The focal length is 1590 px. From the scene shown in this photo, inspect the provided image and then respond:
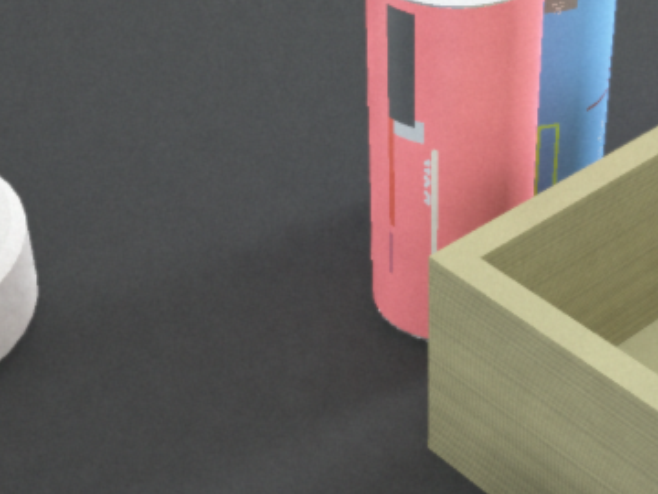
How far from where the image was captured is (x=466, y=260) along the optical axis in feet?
1.455

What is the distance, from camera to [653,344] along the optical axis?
520mm

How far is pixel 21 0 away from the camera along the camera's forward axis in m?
0.723

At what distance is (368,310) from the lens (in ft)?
1.787

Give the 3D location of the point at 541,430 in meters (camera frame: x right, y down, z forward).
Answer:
(0.059, 0.051, 0.438)

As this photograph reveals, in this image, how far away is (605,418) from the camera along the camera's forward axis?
41.2 centimetres

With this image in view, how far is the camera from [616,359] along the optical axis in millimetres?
409

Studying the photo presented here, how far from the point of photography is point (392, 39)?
463 millimetres

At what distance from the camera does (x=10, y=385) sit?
52.2 cm

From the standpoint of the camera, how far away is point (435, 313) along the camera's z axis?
456 millimetres
